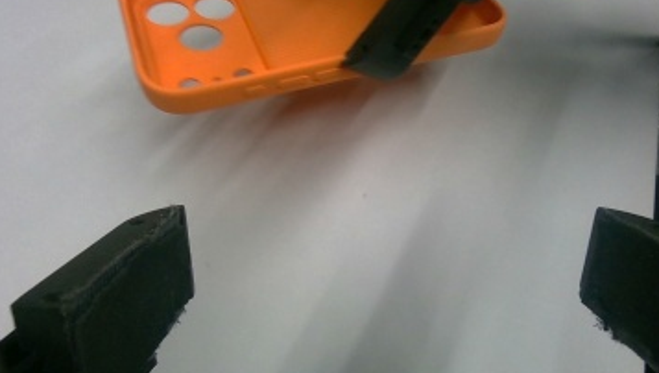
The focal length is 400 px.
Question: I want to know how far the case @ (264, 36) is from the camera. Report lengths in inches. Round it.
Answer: 7 inches

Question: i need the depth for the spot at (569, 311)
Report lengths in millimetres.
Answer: 162 millimetres

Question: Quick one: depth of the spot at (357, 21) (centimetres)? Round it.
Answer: 18 centimetres

